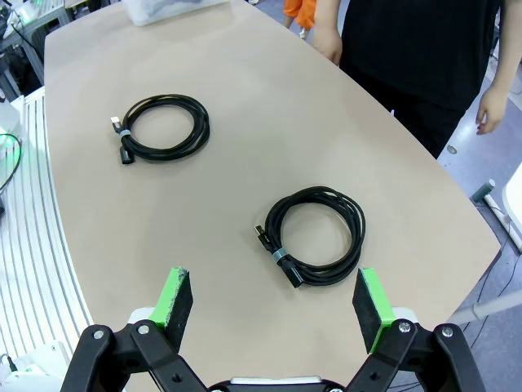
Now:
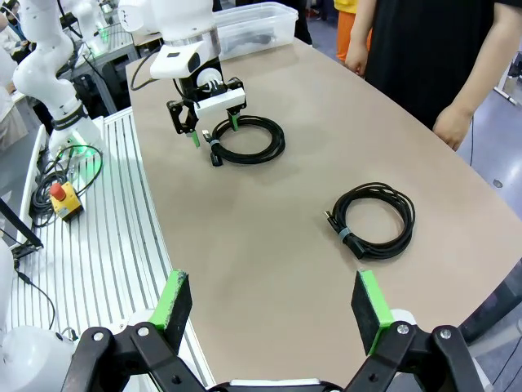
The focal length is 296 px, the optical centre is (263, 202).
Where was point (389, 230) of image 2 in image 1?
[333, 247]
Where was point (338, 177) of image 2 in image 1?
[272, 175]
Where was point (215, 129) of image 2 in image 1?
[126, 116]
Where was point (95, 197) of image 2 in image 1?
[14, 194]
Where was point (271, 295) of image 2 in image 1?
[193, 333]
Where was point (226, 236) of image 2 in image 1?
[139, 259]
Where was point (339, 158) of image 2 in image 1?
[275, 150]
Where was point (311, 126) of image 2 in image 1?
[243, 107]
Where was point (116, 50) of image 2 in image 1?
[46, 14]
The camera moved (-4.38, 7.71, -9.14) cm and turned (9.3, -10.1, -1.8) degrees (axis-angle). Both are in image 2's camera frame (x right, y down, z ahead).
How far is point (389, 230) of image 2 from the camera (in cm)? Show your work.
Same point in image 1: (333, 247)
Lens distortion: too large to triangulate
Depth by eye ≈ 44.1 cm
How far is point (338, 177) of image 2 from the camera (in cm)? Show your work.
Same point in image 1: (272, 175)
Lens distortion: small
Without the rotation = (272, 175) rotated by (-9.3, 10.1, 1.8) degrees = (325, 224)
Disparity in y = 224 - 177 = 47 px
Pixels from centre = 224 - 202 = 22 px
Depth = (focal length × move down - pixels from centre × move ahead) / disparity = (296 × 7.71 - 22 × (-9.14)) / 47 = (2282.16 - (-201.08)) / 47 = 2483.24 / 47 = 52.8 cm
